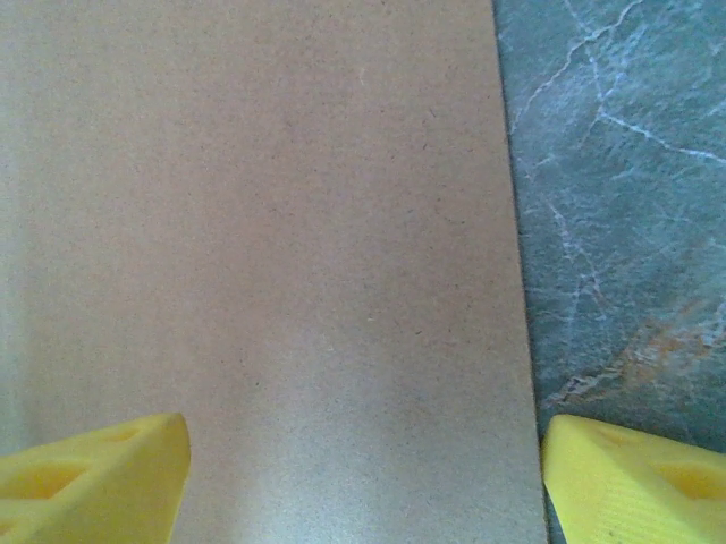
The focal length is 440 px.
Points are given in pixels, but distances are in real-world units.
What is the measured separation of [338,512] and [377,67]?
11.2 cm

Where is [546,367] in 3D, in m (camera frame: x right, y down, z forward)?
(0.036, 0.020, 0.089)

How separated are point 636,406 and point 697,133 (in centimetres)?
4.9

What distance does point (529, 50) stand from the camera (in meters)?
0.079

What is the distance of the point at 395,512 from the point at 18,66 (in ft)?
0.595

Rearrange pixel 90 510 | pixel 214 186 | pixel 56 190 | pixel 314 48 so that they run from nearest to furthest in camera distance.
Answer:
pixel 90 510 < pixel 314 48 < pixel 214 186 < pixel 56 190

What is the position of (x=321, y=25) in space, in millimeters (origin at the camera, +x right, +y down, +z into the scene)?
(-10, -52, 94)

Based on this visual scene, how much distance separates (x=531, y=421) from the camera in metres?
0.091

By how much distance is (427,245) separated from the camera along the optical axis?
0.093 m

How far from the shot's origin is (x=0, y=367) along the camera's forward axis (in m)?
0.195

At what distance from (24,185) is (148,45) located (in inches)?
3.20

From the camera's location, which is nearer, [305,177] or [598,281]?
[598,281]

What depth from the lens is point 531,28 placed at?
0.256ft

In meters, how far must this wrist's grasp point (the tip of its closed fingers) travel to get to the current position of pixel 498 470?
0.030

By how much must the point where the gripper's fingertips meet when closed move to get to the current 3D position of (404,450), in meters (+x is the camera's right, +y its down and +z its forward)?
(0.008, 0.009, 0.013)

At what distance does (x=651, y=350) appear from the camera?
8.0 cm

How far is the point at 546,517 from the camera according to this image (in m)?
0.094

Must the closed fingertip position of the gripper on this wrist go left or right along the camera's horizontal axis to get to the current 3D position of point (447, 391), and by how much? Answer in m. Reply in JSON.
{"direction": "right", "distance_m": 0.017}

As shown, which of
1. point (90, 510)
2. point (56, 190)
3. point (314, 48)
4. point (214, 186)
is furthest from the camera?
point (56, 190)

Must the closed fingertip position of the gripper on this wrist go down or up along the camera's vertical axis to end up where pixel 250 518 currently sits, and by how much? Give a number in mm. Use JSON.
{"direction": "down", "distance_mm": 43}

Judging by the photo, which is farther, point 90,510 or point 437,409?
point 437,409

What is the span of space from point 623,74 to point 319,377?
0.299 ft

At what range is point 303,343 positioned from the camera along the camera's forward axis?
0.114m

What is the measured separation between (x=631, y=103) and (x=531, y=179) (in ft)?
0.065

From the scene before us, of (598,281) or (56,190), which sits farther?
(56,190)

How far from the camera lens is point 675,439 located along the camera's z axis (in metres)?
0.081

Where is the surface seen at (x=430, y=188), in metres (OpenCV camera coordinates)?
(0.013, -0.016, 0.090)
